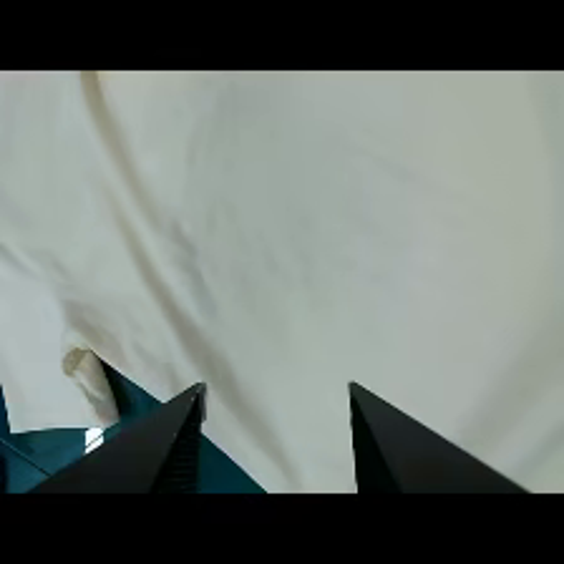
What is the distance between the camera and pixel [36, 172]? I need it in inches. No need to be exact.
18 in

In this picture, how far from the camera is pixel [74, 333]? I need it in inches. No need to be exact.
19 in

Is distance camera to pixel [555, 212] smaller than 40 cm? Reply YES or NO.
YES

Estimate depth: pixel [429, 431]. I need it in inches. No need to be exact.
5 in

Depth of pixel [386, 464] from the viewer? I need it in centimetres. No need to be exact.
13 cm

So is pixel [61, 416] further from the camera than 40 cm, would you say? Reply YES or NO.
YES

